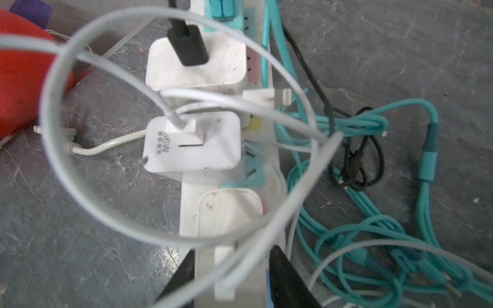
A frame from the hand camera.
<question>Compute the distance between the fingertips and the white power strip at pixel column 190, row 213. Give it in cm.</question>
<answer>5.0 cm.</answer>
